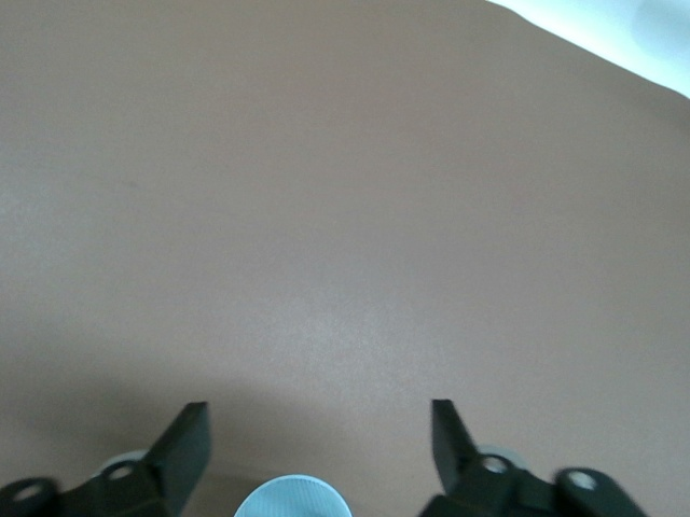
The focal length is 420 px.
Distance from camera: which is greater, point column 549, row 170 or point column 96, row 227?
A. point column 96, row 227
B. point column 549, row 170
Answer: B. point column 549, row 170
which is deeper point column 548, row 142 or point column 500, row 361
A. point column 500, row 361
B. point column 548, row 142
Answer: B. point column 548, row 142
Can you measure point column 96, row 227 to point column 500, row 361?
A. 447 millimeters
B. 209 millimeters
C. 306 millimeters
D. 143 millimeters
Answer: C. 306 millimeters
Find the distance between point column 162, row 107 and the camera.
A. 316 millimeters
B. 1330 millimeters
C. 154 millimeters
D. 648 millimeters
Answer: A. 316 millimeters
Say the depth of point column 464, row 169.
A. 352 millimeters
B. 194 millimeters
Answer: A. 352 millimeters
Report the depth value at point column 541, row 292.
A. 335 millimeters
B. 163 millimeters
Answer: A. 335 millimeters
